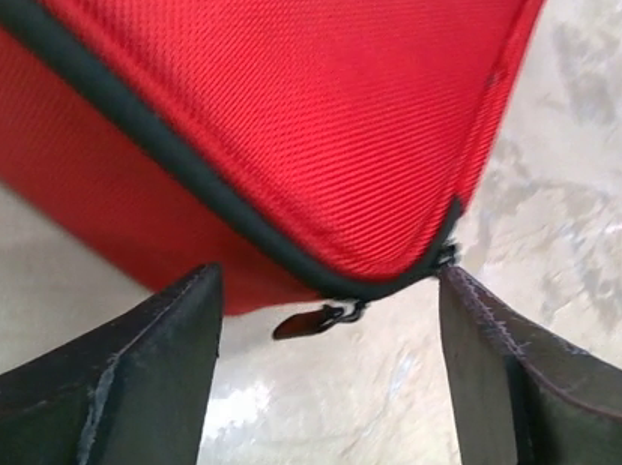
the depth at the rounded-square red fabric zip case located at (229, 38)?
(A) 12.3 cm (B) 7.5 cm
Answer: A
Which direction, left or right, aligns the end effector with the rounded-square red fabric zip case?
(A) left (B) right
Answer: A
